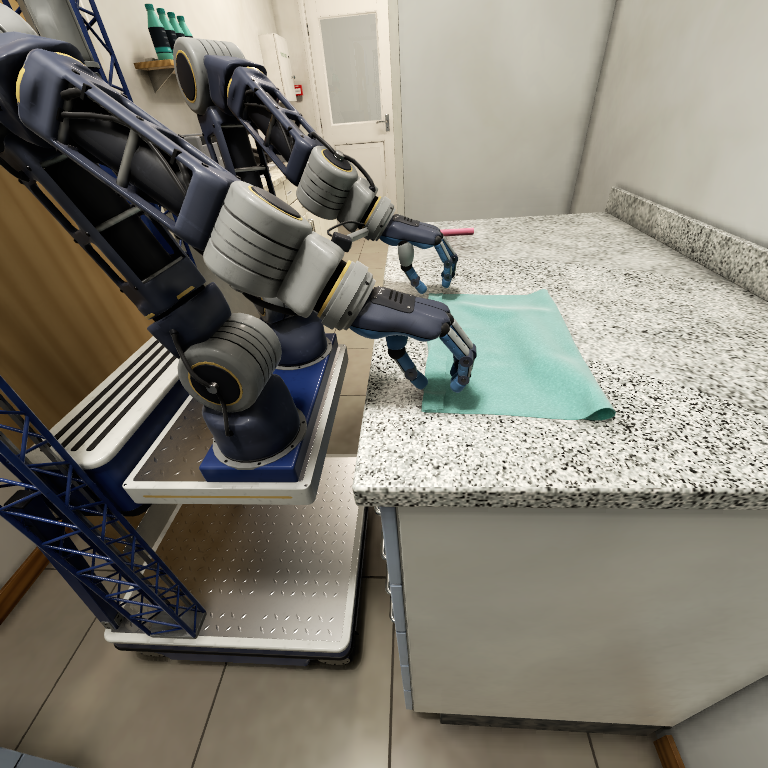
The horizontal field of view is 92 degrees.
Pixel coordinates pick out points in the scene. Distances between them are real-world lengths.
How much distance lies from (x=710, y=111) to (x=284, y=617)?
4.447 feet

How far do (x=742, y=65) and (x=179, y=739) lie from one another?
1.735 meters

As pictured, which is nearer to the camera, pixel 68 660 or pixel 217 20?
pixel 68 660

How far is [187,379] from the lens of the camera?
0.512 m

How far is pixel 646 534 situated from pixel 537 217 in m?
0.872

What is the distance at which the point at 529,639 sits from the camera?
0.517 meters

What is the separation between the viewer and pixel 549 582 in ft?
1.352

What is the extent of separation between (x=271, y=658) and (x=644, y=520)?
0.953 meters

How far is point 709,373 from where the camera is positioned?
0.413 meters

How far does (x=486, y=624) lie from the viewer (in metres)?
0.493

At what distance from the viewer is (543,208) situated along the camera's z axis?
3.970 ft

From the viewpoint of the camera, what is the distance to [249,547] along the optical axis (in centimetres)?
105.4

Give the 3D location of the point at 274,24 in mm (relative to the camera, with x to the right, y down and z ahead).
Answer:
(-1047, -3439, 3495)

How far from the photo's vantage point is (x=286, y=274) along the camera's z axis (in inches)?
12.40

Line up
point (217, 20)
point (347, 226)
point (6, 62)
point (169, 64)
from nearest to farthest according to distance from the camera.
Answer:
point (6, 62) → point (347, 226) → point (169, 64) → point (217, 20)

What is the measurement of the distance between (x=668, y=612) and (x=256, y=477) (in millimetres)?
586

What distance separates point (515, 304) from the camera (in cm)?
57.6

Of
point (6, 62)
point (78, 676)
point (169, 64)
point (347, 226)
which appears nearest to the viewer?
point (6, 62)

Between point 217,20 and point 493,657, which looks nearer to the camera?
point 493,657

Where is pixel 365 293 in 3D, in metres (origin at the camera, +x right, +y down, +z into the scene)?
(-0.016, -0.078, 0.315)

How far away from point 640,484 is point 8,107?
61.4 cm

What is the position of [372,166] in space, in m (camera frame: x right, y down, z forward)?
(-0.132, -2.502, 4.204)

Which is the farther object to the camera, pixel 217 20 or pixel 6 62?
pixel 217 20
